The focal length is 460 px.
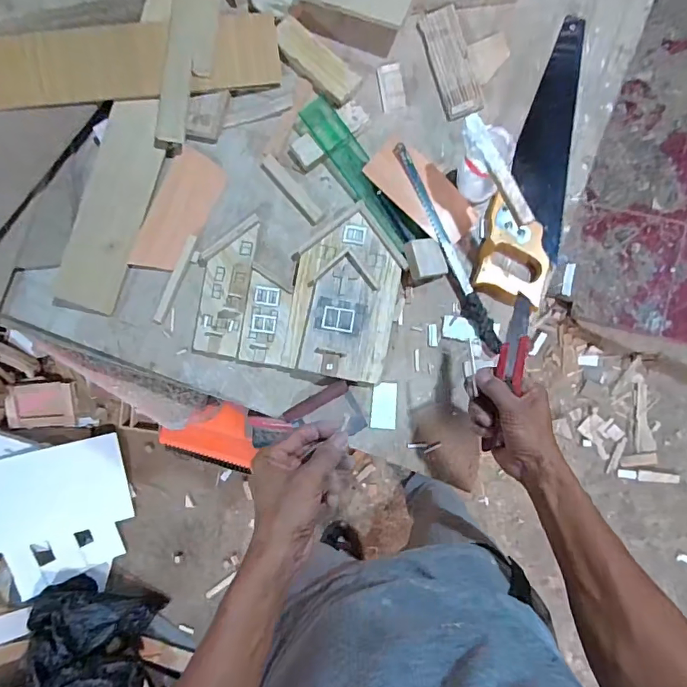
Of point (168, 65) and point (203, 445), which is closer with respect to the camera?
point (168, 65)

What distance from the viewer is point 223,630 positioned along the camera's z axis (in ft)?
1.143

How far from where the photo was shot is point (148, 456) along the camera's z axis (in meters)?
1.432

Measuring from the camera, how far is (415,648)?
301mm

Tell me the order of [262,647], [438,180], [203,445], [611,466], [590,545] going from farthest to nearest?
[203,445]
[611,466]
[438,180]
[590,545]
[262,647]

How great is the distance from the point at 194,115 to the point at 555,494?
69.2 centimetres

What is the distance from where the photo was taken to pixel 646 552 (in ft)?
3.963

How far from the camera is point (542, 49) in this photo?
681 mm

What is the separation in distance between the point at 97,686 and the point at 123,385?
113.9 cm

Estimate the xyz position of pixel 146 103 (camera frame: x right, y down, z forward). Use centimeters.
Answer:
(-28.3, -34.4, 69.6)

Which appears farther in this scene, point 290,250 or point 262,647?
point 290,250

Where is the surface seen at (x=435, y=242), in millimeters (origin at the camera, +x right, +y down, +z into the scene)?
(128, -138, 644)

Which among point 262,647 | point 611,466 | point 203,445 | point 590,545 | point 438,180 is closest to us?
point 262,647

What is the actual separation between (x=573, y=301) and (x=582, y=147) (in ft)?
2.108

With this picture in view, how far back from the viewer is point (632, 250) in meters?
1.194

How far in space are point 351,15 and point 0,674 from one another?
1.979 metres

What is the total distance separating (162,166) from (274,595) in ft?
2.036

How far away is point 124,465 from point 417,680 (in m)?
1.378

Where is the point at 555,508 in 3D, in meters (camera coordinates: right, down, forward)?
(0.208, 0.162, 0.437)

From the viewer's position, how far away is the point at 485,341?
24.72 inches

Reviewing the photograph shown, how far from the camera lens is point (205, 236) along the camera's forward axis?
698 millimetres

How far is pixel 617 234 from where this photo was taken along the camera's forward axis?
1.209 m

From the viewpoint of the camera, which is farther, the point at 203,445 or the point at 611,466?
the point at 203,445
